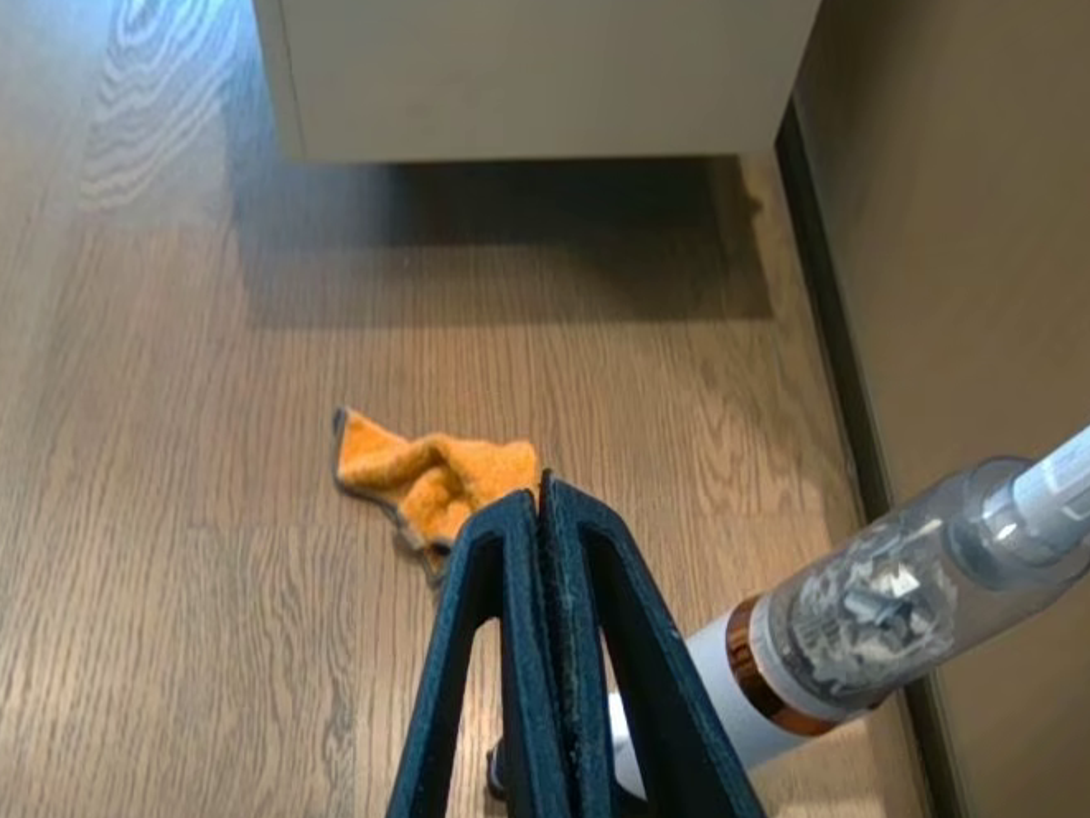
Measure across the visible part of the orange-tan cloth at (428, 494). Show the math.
Actual size ≈ 8.5 cm
Opposite edges: (418, 552), (440, 433)
Size in pixels = sqrt((440 - 418)^2 + (552 - 433)^2) = 121 px
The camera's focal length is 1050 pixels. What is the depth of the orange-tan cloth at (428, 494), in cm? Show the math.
Distance from the camera = focal length * actual size / size in pixels = 1050 * 8.5 / 121 = 73.8 cm
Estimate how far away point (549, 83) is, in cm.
74.2
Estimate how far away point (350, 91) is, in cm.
74.5
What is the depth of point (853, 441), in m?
0.800
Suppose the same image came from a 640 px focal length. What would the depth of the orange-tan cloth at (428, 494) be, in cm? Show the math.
Distance from the camera = focal length * actual size / size in pixels = 640 * 8.5 / 121 = 45.0 cm
